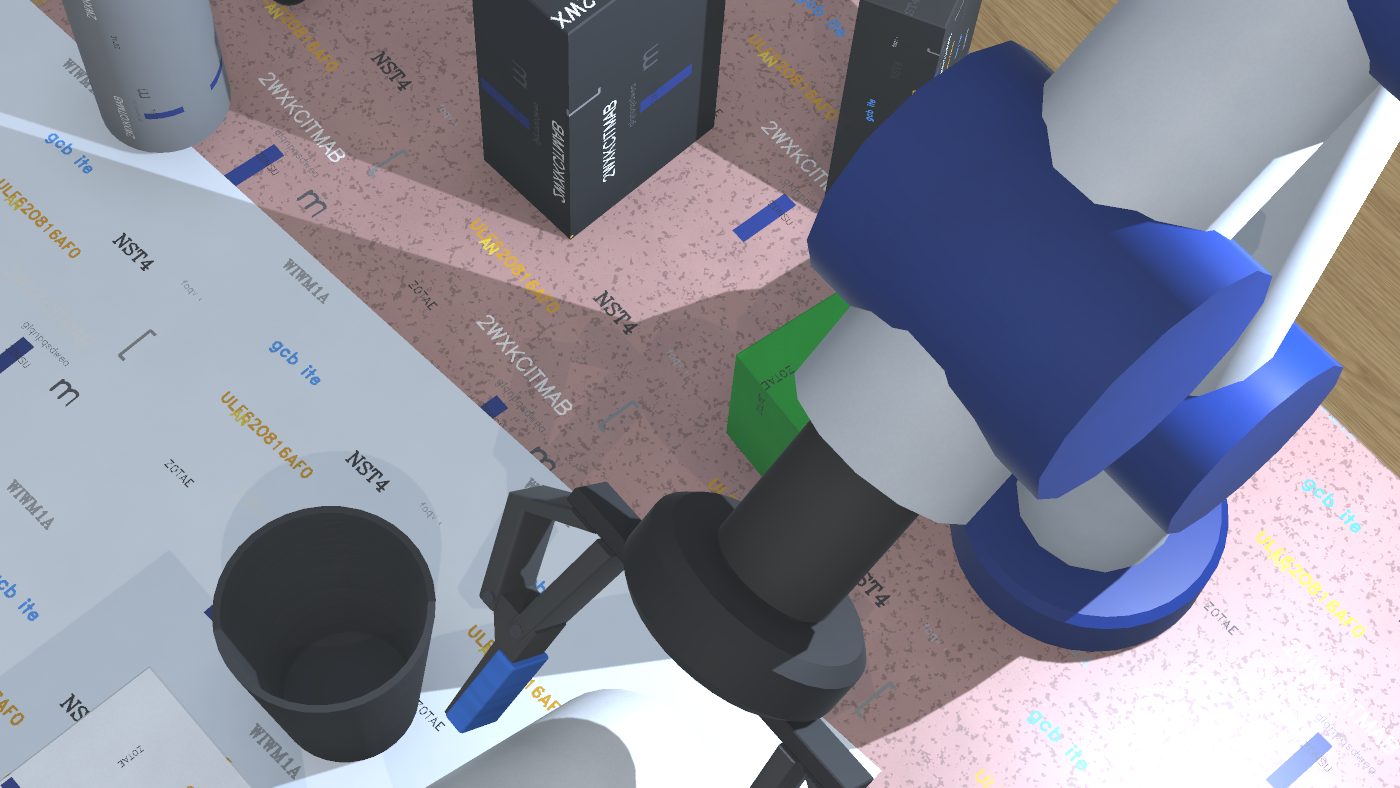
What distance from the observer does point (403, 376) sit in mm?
1004

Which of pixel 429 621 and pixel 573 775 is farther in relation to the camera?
pixel 429 621

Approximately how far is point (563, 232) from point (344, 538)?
226mm

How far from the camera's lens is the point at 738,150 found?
107.0 centimetres

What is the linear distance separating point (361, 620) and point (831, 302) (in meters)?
0.243

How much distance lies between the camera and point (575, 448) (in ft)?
3.254

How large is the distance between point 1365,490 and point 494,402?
399 millimetres

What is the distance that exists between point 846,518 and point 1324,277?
147.0 cm

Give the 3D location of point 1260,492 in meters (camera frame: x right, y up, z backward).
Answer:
(0.255, -0.045, -0.998)

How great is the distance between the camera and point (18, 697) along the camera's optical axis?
0.926m

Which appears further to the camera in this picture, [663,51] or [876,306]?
[663,51]

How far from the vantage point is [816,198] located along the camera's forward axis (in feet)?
3.476

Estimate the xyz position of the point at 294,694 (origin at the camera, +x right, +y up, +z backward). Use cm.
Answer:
(-17.2, -12.7, -92.8)

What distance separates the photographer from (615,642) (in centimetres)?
95.0

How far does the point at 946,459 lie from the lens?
0.624m

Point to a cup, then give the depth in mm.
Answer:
(329, 628), 936 mm

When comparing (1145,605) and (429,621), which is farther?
(1145,605)

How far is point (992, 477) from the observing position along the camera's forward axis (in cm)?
63.6
